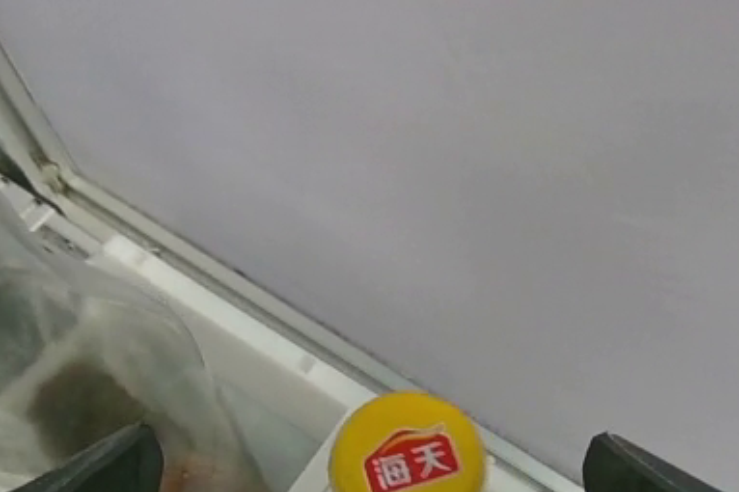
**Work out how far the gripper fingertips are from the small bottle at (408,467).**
Approx. 1.2 centimetres

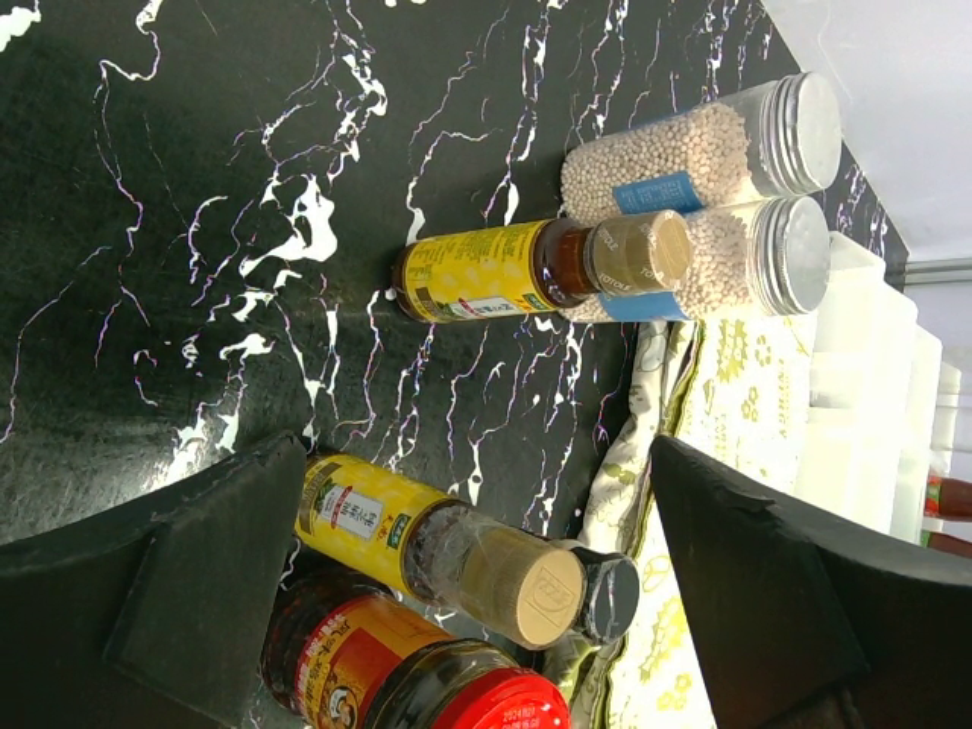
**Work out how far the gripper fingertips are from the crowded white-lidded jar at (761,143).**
Approx. 23.3 centimetres

